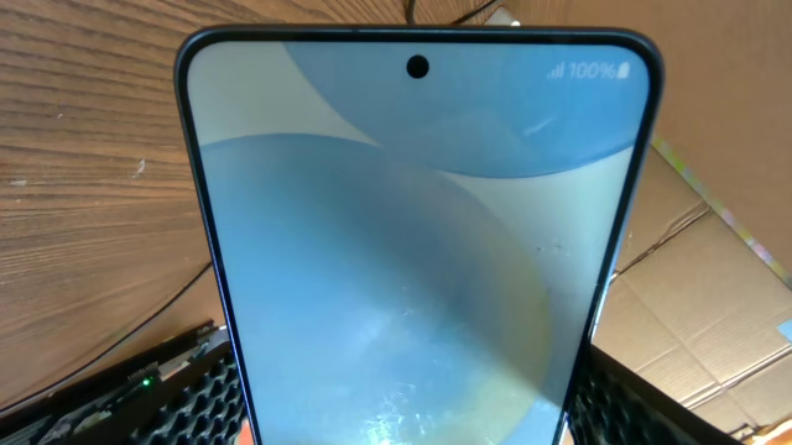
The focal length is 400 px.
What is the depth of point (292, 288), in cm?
8.0
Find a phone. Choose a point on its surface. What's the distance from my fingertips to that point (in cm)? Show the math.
Where the fingertips would meet: at (393, 365), depth ≈ 9.5 cm
Phone: at (416, 156), depth ≈ 6.8 cm
Ahead = object depth - fingertip depth = 6.8 - 9.5 = -2.7 cm
Right of the fingertips ≈ 0.4 cm
Down from the fingertips ≈ -4.5 cm
Total distance = √(ahead² + right² + down²) = √((-2.7)² + 0.4² + (-4.5)²) = 5.3 cm
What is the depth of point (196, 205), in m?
0.320
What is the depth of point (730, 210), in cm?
77.9
